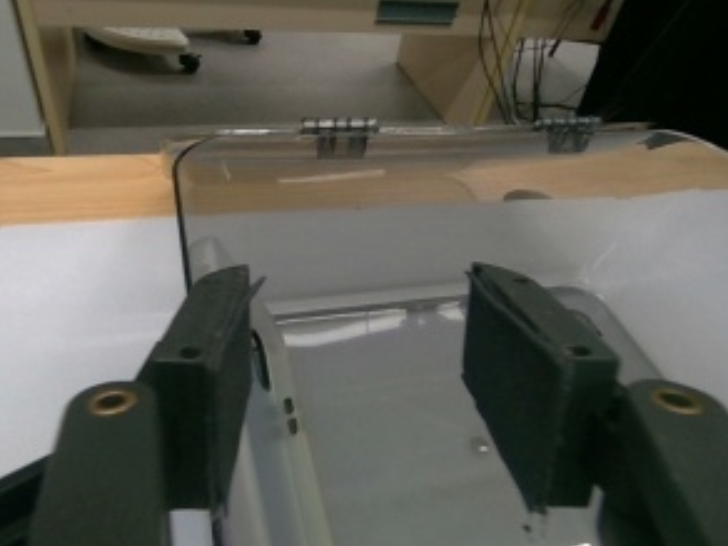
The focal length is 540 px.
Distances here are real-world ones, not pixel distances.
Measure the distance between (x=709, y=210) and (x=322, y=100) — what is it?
5.245ft

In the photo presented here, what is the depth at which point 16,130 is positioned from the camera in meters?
1.222

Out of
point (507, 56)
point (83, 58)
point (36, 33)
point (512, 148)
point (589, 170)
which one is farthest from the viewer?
point (83, 58)

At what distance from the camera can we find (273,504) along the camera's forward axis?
0.193m

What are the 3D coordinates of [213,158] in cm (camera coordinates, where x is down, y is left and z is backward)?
(-4.0, 5.3, -18.5)

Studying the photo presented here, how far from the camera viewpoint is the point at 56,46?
130.1 centimetres

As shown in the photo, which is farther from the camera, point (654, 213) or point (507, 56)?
point (507, 56)

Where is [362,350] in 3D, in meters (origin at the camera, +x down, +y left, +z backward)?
(0.036, 0.001, -0.256)

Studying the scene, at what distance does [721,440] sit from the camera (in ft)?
0.214

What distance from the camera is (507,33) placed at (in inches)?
57.39

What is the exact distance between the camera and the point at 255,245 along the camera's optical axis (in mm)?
234

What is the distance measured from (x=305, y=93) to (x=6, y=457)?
5.564 feet

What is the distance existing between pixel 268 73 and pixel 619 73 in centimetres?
106.8

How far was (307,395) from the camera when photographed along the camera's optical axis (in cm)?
23.2

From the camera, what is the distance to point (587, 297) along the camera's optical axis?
1.027 ft

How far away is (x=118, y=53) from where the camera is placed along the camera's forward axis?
1739mm

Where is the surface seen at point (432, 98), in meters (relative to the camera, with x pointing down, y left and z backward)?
(-0.574, -0.219, -1.820)

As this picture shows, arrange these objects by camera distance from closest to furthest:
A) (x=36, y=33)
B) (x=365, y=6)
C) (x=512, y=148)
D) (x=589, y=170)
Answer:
(x=512, y=148), (x=589, y=170), (x=36, y=33), (x=365, y=6)

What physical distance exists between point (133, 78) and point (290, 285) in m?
1.657

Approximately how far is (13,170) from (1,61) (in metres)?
1.028

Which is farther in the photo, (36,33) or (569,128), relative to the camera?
(36,33)

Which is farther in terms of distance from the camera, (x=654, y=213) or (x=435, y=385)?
(x=654, y=213)

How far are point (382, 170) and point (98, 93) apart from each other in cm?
162.8
